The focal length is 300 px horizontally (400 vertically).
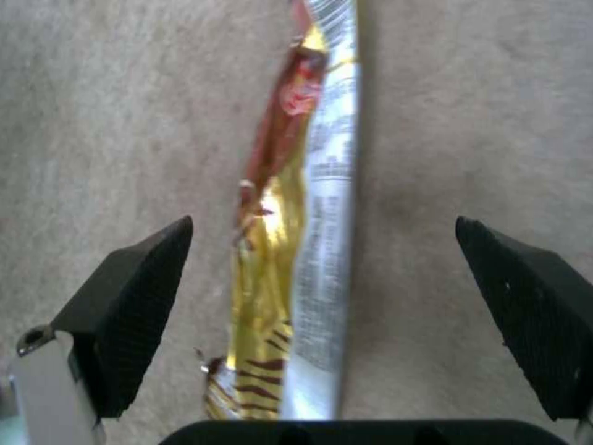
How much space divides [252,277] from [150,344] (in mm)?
75

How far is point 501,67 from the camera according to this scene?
0.592 feet

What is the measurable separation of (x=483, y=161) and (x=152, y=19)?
8.59 inches

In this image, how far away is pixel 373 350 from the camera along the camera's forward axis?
0.555ft

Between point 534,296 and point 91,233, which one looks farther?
point 91,233

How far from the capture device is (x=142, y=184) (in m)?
0.18

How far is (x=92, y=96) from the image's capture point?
19.2 cm

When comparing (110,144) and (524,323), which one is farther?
(110,144)

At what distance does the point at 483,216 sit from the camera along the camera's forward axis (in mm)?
173

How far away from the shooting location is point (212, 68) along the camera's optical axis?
18.9 centimetres

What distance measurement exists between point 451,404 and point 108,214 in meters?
0.22

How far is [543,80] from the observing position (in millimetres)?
178

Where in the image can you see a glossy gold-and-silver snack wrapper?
[296, 246]

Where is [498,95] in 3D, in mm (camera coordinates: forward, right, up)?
(179, 121, 58)

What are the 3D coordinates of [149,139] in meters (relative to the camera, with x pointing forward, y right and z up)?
(0.187, -0.094, 0.039)

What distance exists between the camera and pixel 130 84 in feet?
0.63

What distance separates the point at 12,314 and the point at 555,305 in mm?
265
